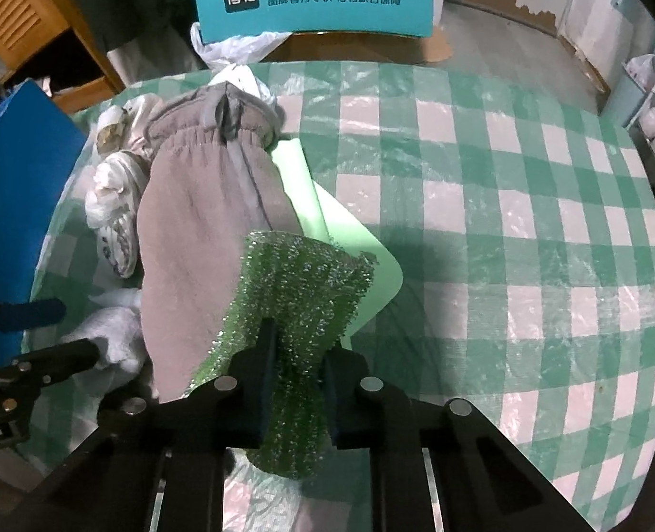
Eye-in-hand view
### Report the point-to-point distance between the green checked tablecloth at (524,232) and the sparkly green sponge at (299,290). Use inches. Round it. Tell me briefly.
About 7 in apart.

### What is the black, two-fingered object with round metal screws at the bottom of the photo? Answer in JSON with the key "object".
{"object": "gripper"}

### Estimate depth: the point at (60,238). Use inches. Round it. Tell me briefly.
Looks like 7 in.

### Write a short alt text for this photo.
Robot gripper holding a sparkly item over a table

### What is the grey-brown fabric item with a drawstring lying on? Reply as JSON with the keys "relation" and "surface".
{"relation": "on", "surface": "table with a green and white checked tablecloth"}

